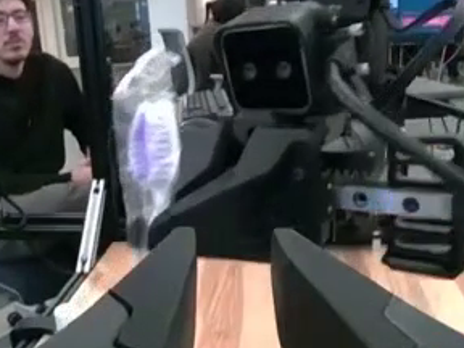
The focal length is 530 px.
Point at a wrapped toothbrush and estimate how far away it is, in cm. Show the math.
Pixel: (149, 132)
Edges: (116, 147), (181, 147)
Size in pixels = 181 - 116 = 65 px
Actual size ~ 2.3 cm
Depth = focal length * actual size / size in pixels = 530 * 2.3 / 65 = 18.8 cm
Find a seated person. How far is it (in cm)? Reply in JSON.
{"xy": [16, 94], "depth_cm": 166.0}
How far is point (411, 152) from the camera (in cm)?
19.9
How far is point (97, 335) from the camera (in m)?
0.06
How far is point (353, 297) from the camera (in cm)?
7.3
